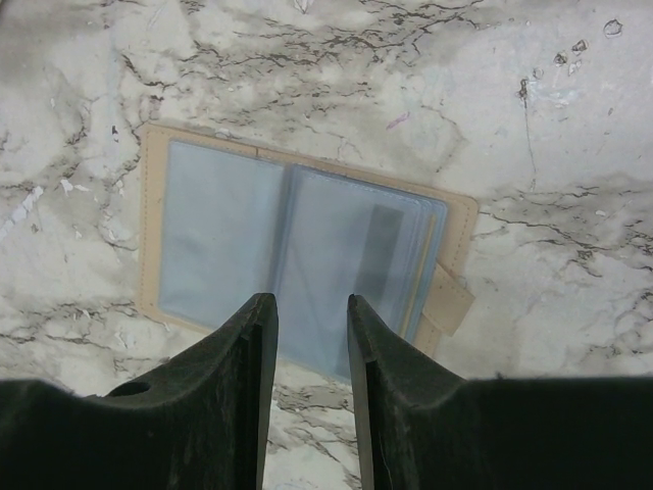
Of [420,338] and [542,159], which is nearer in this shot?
[542,159]

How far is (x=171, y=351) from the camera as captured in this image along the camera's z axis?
0.834ft

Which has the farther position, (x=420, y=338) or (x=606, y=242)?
(x=420, y=338)

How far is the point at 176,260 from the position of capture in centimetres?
23.6

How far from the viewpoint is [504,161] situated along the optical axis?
0.182m

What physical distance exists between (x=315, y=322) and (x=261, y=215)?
60 mm

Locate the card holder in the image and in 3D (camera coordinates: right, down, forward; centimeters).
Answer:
[299, 241], at (-1.3, -0.2, 21.1)

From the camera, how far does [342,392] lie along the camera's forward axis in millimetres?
232

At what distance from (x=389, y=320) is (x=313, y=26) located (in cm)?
13.6

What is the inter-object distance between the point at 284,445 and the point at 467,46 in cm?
22.2

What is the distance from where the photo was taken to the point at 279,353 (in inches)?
9.24

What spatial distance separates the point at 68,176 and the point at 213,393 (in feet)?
0.714

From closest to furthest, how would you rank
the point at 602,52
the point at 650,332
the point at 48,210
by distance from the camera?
the point at 602,52 < the point at 650,332 < the point at 48,210

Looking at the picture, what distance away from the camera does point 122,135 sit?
225mm

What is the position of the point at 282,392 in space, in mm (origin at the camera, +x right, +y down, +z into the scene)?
(-24, 81, 242)

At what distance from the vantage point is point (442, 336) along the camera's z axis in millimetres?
209

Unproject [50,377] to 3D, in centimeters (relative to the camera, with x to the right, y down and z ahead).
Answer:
(-18.1, 8.7, 28.7)

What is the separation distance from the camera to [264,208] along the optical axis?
20.8cm
